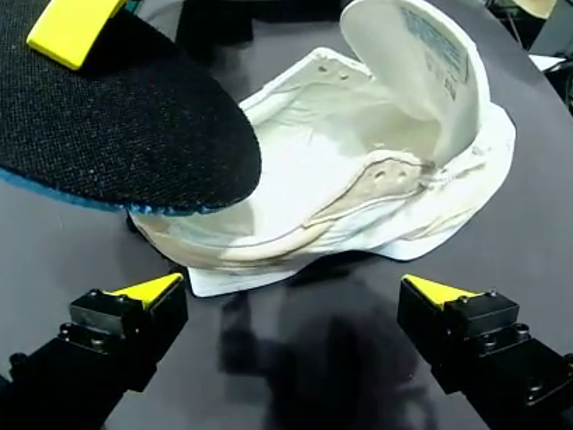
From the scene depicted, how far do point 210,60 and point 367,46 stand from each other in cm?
23.3

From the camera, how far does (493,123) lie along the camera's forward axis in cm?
17.5

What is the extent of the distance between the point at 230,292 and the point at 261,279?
0.92 inches

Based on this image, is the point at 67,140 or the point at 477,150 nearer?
the point at 67,140

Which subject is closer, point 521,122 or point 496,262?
point 496,262

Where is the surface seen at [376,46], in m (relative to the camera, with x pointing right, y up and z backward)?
(0.040, 0.075, -0.114)

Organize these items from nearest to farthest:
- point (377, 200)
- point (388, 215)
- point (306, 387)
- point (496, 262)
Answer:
point (377, 200) < point (388, 215) < point (306, 387) < point (496, 262)

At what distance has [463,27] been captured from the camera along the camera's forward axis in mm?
313

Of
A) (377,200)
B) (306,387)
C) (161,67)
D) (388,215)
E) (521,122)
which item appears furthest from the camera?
(521,122)

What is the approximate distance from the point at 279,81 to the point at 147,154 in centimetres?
9.5

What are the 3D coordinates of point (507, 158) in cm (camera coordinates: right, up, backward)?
(16.9, 3.7, -17.8)

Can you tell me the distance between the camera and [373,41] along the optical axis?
0.111 m

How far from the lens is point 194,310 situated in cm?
20.1

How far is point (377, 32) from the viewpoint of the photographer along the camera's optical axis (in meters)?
0.103

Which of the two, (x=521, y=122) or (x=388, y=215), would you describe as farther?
(x=521, y=122)

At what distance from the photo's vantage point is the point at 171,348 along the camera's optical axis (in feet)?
0.626

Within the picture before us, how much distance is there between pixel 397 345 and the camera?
0.185 meters

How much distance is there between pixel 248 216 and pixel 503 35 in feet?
1.596

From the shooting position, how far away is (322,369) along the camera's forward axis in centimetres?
18.3

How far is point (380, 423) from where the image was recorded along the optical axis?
16.5 cm

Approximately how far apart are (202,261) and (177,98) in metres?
0.078

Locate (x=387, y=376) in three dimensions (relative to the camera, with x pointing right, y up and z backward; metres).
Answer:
(0.067, -0.116, -0.178)

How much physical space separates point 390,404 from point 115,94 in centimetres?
23.2
